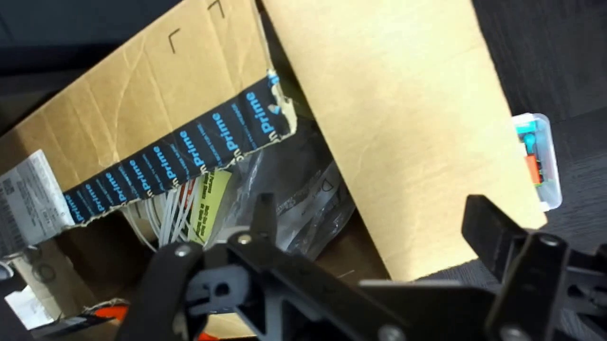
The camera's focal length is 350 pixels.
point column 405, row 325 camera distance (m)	0.072
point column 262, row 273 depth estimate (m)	0.095
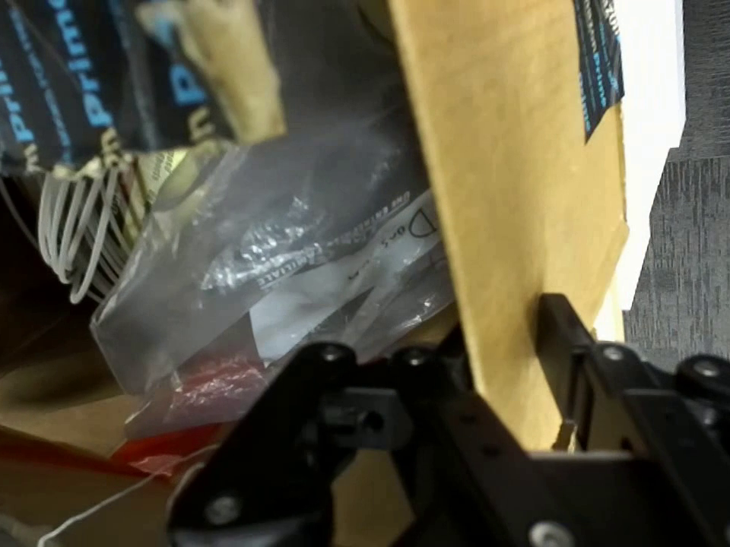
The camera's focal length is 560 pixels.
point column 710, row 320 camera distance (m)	1.287
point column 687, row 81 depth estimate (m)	1.079
